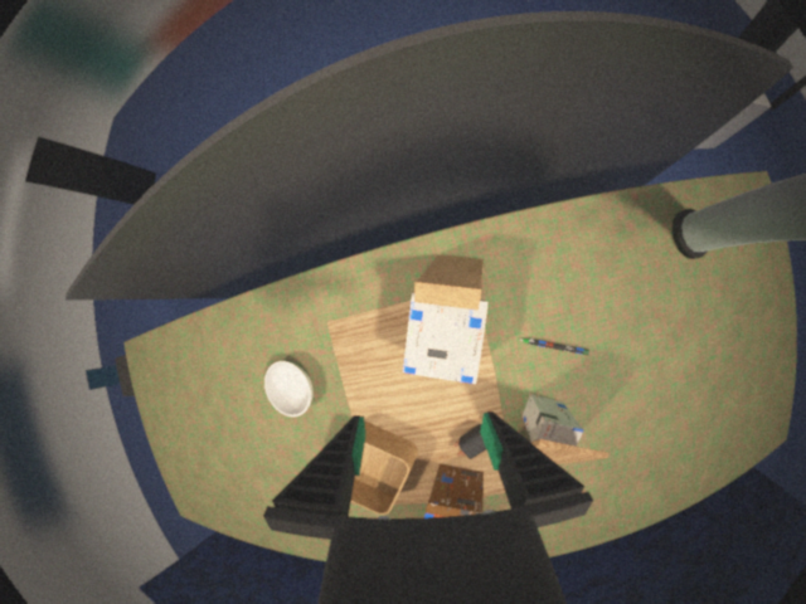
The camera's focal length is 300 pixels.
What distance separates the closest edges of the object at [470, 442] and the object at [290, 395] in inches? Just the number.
10.2
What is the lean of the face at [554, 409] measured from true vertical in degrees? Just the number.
0
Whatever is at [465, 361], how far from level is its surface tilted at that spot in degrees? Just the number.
0
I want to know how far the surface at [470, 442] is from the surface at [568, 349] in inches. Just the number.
8.3
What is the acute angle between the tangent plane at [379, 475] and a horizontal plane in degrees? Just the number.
0
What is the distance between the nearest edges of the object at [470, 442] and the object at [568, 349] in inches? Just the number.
5.9
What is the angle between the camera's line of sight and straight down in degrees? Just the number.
14
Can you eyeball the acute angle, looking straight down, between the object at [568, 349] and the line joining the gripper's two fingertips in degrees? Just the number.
11
